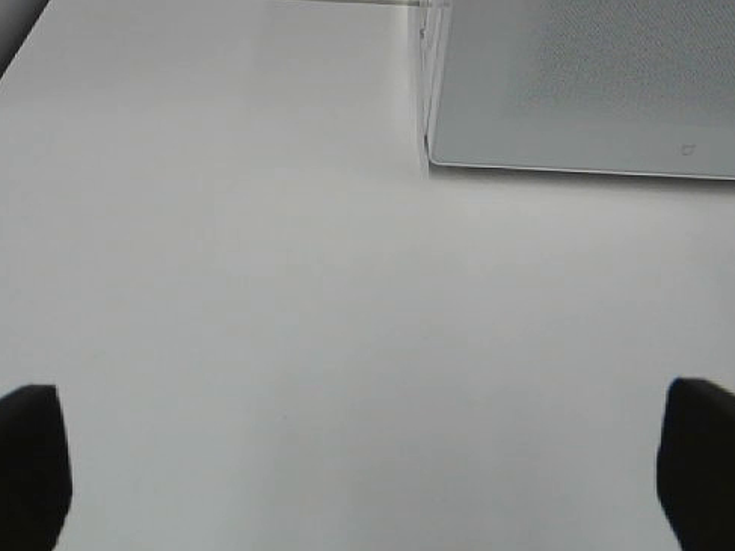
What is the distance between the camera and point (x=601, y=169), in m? 0.507 m.
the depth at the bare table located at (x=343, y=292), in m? 0.453 m.
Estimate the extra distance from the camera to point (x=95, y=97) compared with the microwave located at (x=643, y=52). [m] 0.137 m.
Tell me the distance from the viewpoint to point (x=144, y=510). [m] 0.363 m.
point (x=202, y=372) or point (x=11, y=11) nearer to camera Point (x=202, y=372).
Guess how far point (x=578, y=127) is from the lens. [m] 0.480 m.
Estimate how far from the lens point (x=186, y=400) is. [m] 0.403 m.
